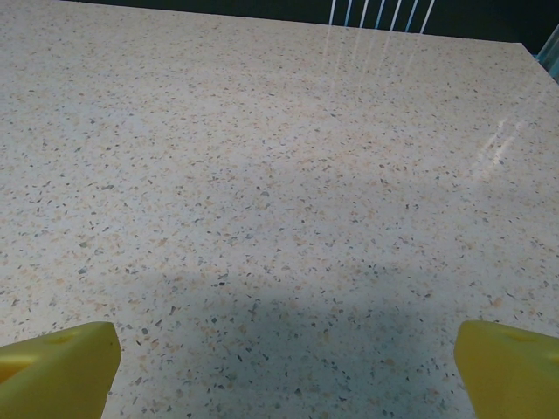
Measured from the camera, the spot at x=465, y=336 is 9cm away.
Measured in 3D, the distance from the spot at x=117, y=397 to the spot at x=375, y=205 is 18cm.
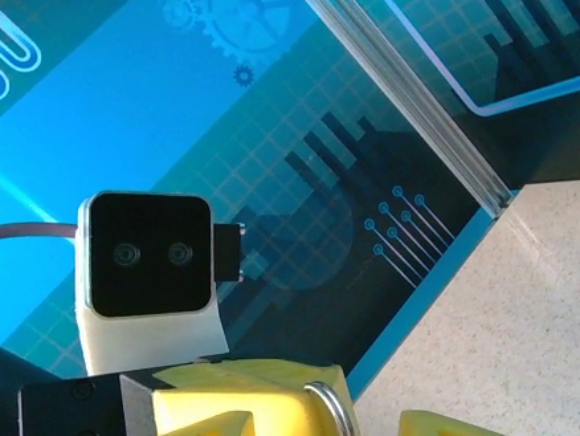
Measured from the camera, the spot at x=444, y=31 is 70cm away.
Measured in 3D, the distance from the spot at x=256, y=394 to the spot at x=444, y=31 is 70cm.
